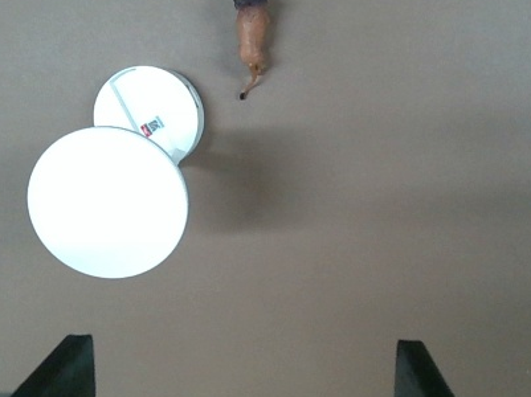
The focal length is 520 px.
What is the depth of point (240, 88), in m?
0.588
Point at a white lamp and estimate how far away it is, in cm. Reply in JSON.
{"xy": [148, 114], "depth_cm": 56.8}
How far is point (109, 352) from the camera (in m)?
0.657
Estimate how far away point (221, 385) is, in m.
0.658
